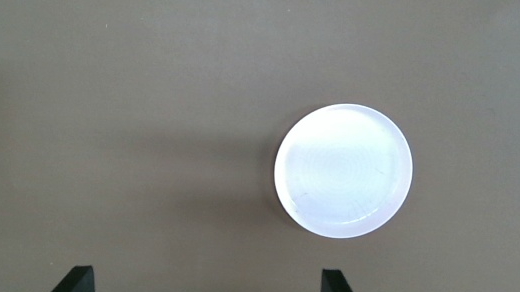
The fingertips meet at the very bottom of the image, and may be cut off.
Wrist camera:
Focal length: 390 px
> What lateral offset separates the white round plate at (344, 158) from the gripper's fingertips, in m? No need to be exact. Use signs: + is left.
-0.16
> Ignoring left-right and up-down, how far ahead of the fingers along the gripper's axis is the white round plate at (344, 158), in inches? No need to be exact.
14
